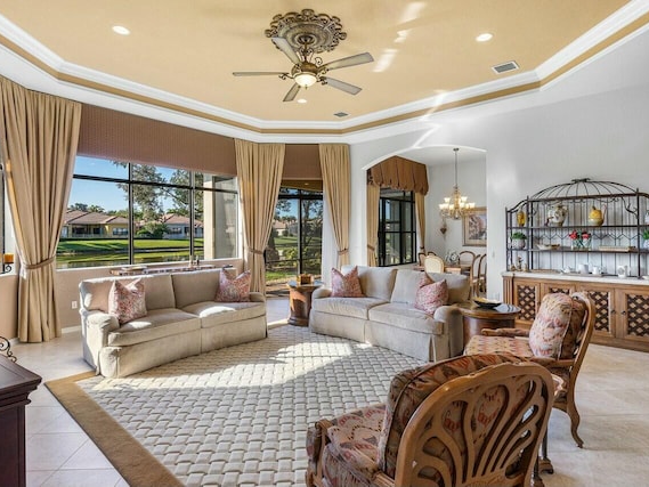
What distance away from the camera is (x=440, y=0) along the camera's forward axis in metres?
3.44

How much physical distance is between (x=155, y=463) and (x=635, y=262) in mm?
5785

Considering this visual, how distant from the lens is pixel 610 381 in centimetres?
365

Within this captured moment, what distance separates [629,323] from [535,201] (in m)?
1.90

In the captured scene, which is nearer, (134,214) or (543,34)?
(543,34)

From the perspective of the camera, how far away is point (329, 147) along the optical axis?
7.59 m

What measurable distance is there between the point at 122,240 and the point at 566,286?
6.63 m

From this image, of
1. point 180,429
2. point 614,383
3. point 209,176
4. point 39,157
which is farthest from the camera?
point 209,176

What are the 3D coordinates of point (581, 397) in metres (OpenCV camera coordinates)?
(2.18, 1.31, 3.30)

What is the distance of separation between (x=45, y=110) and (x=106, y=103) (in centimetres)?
79

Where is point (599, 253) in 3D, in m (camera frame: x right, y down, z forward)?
(3.73, 0.14, 5.27)

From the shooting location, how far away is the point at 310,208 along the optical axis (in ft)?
28.6

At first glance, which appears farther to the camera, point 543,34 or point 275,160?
point 275,160

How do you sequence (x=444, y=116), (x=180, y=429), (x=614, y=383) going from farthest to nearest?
(x=444, y=116), (x=614, y=383), (x=180, y=429)

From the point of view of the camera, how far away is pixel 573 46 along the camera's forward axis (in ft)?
14.0

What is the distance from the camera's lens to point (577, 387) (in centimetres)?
352

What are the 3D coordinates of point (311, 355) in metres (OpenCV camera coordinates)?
(-0.15, 1.30, 4.40)

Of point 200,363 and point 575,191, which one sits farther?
point 575,191

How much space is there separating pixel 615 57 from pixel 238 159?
562 centimetres

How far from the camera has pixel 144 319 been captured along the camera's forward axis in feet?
13.0

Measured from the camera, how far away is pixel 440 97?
19.4 ft

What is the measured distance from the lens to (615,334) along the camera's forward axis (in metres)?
4.67

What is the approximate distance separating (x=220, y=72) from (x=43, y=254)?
3.34 meters
